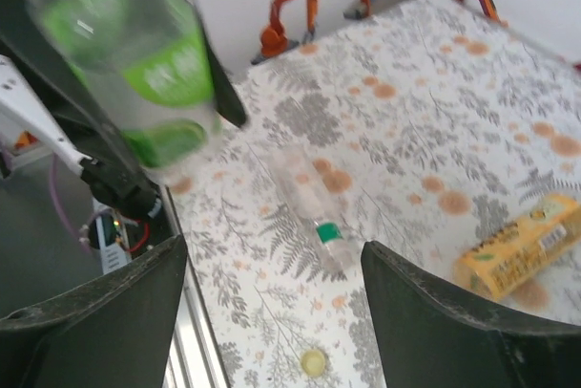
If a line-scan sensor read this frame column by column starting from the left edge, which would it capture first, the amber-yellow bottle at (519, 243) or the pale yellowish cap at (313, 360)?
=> the pale yellowish cap
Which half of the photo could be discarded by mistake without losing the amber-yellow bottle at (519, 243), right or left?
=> left
